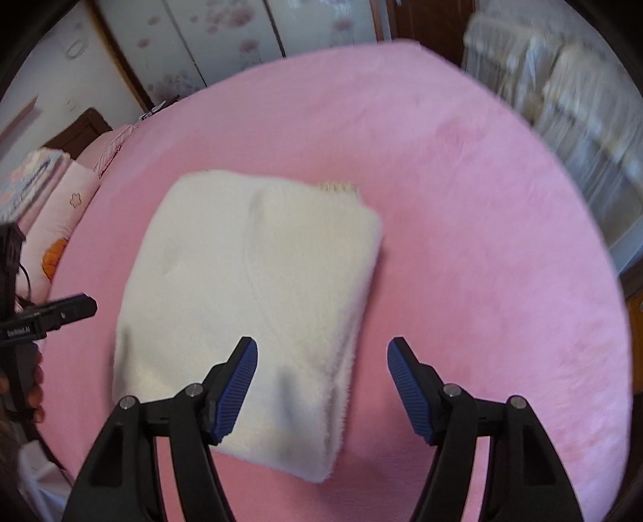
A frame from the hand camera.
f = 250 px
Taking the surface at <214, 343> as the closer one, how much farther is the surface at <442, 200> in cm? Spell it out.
seven centimetres
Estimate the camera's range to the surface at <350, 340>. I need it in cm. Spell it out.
nineteen centimetres
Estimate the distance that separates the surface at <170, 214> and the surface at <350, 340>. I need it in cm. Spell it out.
twenty-six centimetres
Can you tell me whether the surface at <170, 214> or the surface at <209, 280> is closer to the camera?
the surface at <209, 280>
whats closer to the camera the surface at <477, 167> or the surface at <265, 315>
the surface at <265, 315>
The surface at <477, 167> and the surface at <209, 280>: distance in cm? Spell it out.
thirty-seven centimetres
